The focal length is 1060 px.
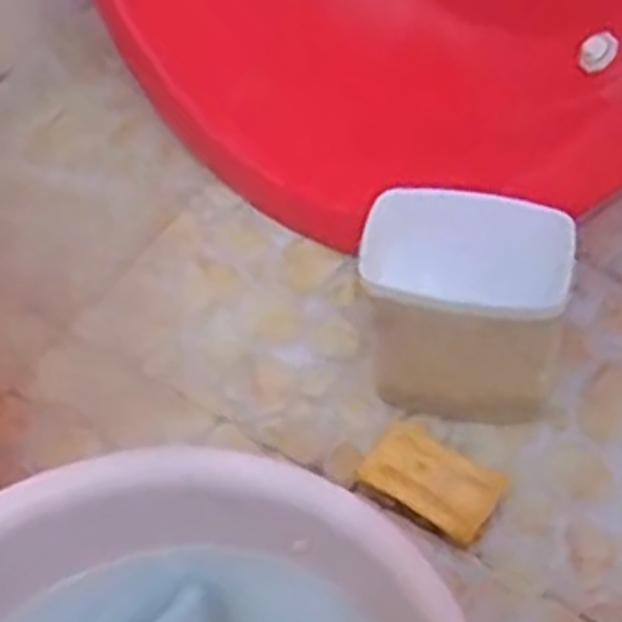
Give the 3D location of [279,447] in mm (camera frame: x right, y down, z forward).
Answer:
(-25, 110, 856)

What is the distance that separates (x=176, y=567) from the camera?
0.715m

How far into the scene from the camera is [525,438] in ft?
2.699

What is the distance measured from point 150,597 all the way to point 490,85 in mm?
606

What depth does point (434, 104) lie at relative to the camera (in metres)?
1.097

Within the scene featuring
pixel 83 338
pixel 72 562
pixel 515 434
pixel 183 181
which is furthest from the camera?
pixel 183 181

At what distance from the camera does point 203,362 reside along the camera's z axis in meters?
0.888

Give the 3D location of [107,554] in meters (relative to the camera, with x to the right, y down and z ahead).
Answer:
(-0.134, 0.162, 0.715)

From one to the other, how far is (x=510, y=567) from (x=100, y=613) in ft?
0.968

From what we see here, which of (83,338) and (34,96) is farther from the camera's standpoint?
(34,96)

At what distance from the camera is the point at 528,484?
79.6 centimetres

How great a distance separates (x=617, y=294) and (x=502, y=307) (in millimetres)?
186

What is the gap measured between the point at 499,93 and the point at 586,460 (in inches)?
16.15

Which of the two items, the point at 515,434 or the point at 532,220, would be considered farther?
the point at 515,434

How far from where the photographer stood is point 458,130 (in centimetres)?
109.4

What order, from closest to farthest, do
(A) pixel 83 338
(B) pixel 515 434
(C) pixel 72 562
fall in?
(C) pixel 72 562 < (B) pixel 515 434 < (A) pixel 83 338

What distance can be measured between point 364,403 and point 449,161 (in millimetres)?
355

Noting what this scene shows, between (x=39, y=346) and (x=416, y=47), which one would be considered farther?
(x=416, y=47)

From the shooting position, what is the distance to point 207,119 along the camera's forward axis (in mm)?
965

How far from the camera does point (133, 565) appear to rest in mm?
721

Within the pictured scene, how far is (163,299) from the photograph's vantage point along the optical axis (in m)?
0.921

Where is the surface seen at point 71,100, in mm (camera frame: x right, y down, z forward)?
(-227, -199, 1070)

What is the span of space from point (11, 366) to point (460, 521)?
0.397 m
